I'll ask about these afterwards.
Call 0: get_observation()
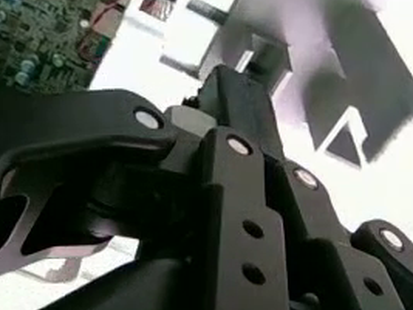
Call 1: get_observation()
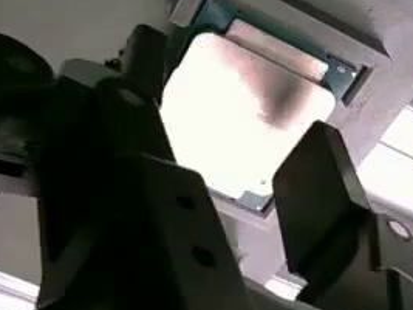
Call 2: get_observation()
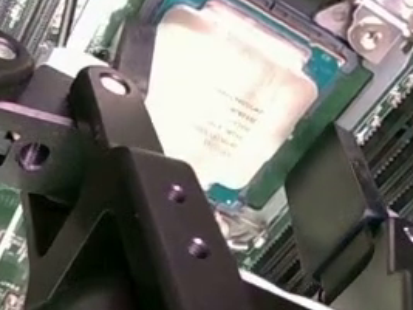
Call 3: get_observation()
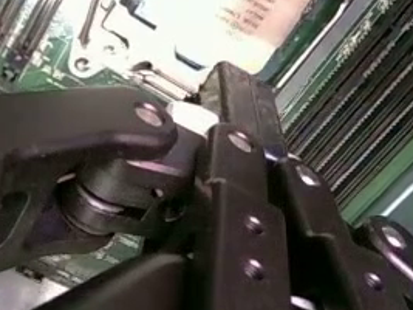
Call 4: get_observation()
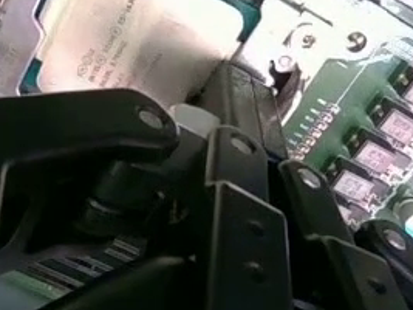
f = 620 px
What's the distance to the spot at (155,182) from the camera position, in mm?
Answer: 113 mm
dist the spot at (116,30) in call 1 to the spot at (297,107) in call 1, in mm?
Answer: 55 mm
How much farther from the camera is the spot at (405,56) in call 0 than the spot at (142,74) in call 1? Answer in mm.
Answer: 251 mm
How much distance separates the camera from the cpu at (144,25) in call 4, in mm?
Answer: 146 mm
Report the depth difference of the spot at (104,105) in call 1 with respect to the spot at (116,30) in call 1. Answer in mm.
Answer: -62 mm
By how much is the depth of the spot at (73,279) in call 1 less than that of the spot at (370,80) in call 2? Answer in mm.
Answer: 62 mm
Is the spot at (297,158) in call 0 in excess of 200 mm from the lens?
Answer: yes
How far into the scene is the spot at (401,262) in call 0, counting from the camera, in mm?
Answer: 117 mm
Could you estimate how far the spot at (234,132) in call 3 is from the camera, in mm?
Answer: 127 mm
